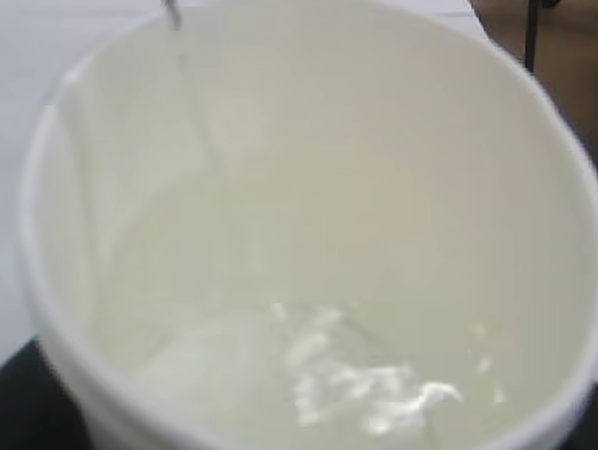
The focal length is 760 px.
**what's the real distance the surface at column 385, row 166 to the surface at column 8, row 262**
That's roughly 18.5 centimeters.

**Which object has the greater depth, the surface at column 8, row 262 or the surface at column 476, row 371?**
The surface at column 8, row 262 is more distant.

**Give me the depth of the surface at column 385, row 166.**
Close to 12.1 centimeters.

**Do you think the surface at column 393, row 303 or the surface at column 459, row 36 is closer to the camera?**
Closer: the surface at column 459, row 36

**Find the distance between the surface at column 3, row 337 and the surface at column 393, row 303.**
Close to 15.6 centimeters.

**Along the viewing direction, how far away is the surface at column 3, row 337?**
24.1 centimeters from the camera.

**Using depth, how far is the surface at column 476, row 371 from the surface at column 459, row 36?**
roughly 4.6 centimeters

